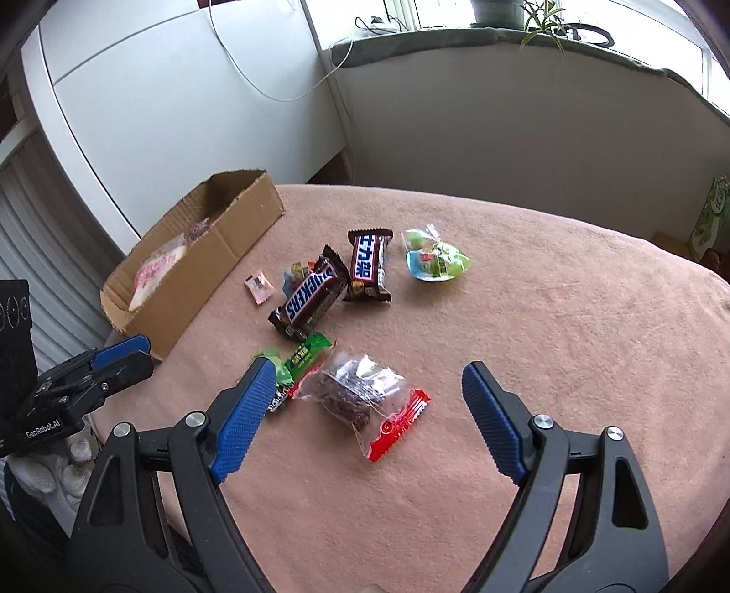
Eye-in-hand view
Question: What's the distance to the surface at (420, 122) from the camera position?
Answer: Approximately 0.624 m

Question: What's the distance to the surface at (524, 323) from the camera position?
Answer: Approximately 0.185 m

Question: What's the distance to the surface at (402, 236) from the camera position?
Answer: Approximately 0.261 m

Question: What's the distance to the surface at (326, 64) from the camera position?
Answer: Approximately 0.575 m

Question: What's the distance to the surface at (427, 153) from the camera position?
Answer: Approximately 0.689 m

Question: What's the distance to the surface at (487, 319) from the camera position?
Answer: Approximately 0.196 m

